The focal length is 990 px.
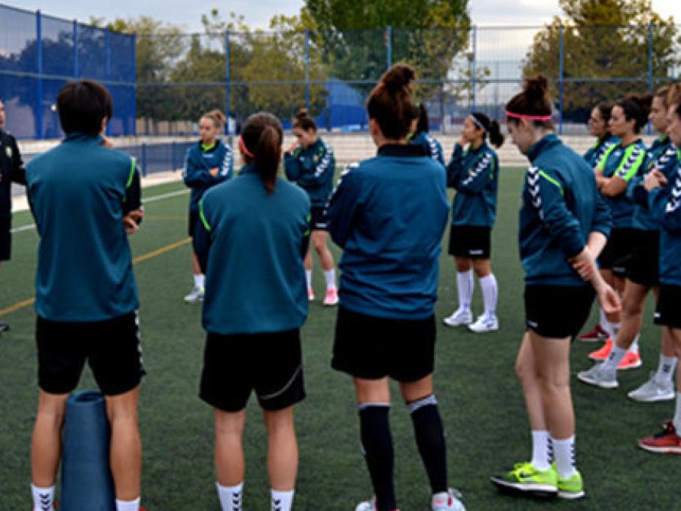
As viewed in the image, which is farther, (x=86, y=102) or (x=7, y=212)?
(x=7, y=212)

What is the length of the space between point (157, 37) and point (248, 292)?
35.6 metres

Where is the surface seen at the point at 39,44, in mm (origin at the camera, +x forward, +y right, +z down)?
(27985, -8644, -6090)

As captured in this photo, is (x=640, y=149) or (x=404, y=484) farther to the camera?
(x=640, y=149)

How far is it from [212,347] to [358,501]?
1303mm

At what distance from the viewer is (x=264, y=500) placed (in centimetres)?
475

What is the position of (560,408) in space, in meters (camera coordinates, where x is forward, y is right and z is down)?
(4.80, 1.03, 0.73)

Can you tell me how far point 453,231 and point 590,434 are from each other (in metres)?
3.32

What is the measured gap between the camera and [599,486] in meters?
5.12

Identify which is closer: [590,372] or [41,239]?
[41,239]

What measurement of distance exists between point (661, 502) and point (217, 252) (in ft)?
8.37

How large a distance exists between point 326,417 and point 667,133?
9.07 ft

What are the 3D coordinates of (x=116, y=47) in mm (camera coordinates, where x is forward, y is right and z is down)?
(34230, -7819, -7280)

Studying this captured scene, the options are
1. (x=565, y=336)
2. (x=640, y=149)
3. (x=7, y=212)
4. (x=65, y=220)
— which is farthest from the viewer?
(x=7, y=212)

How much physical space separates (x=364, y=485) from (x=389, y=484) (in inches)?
27.2

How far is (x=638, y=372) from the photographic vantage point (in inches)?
296

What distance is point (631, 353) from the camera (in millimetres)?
7719

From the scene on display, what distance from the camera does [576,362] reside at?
7875 mm

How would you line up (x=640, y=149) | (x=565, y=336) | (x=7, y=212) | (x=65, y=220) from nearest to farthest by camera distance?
(x=65, y=220) → (x=565, y=336) → (x=640, y=149) → (x=7, y=212)

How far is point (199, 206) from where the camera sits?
4.04 m

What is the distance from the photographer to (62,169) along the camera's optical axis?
3.88 m

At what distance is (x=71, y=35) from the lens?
30.2 meters

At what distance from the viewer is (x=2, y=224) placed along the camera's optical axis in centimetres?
842
